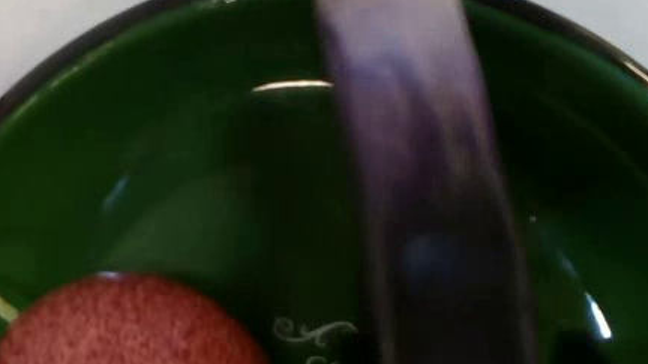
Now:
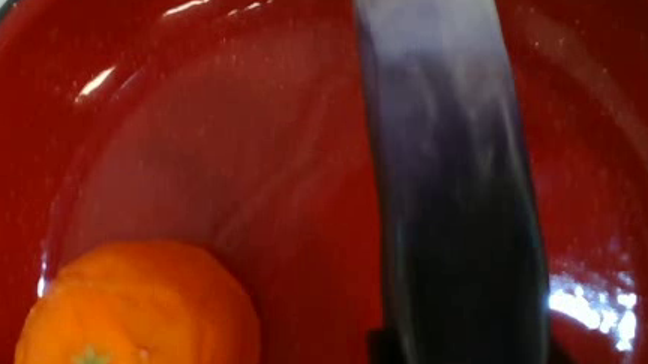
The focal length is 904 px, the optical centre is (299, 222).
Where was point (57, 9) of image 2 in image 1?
out of view
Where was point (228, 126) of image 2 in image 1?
out of view
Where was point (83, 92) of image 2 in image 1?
out of view
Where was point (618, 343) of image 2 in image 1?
out of view
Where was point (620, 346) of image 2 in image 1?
out of view
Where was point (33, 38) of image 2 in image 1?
out of view
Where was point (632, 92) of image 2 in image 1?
out of view
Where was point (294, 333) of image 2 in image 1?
out of view
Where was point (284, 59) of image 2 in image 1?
out of view
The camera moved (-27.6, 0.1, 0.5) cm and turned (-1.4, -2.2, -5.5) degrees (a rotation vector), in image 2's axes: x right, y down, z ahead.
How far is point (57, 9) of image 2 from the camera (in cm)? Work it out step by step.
In image 1: out of view, so can't triangulate
Estimated depth ≈ 26.3 cm
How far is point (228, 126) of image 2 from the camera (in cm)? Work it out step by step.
In image 1: out of view, so can't triangulate
Estimated depth ≈ 28.3 cm
